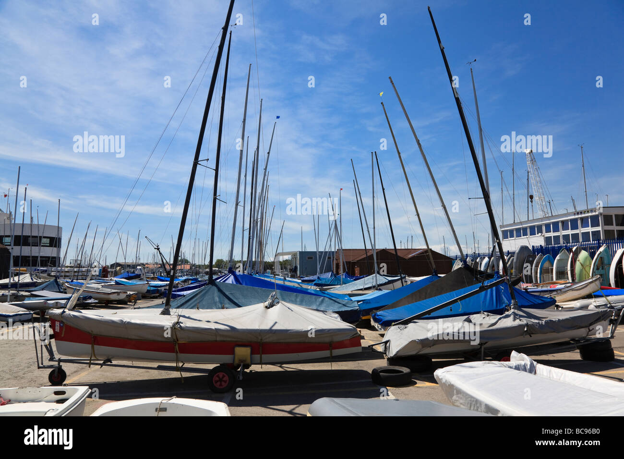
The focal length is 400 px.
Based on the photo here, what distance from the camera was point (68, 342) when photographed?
894 cm

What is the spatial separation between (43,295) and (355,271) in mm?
42666

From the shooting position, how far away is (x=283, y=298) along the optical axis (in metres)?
15.2

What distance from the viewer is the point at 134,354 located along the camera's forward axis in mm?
8859

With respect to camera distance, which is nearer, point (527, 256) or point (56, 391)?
point (56, 391)

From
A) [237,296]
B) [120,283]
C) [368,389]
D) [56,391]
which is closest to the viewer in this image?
[56,391]

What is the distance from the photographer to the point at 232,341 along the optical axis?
875cm

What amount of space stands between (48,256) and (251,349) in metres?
85.1

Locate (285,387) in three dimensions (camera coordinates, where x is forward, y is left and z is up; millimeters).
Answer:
(9062, 598, -3604)

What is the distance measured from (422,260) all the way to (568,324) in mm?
51269

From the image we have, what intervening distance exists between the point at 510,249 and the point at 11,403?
55229 millimetres

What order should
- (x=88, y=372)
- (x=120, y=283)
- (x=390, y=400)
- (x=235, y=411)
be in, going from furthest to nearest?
(x=120, y=283), (x=88, y=372), (x=235, y=411), (x=390, y=400)

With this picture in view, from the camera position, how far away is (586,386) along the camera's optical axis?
5816mm

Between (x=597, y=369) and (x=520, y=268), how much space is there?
111 ft

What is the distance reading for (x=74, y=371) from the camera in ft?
35.2

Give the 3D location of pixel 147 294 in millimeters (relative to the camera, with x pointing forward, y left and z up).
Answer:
(36938, 15359, -6014)

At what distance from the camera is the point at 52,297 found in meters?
22.6

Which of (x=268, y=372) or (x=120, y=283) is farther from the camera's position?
(x=120, y=283)

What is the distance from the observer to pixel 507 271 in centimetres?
1252

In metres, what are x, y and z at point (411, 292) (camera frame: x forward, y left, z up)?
(16.89, -4.22, -2.67)

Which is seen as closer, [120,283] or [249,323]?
[249,323]

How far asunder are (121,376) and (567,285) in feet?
79.6

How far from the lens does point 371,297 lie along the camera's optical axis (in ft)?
61.1
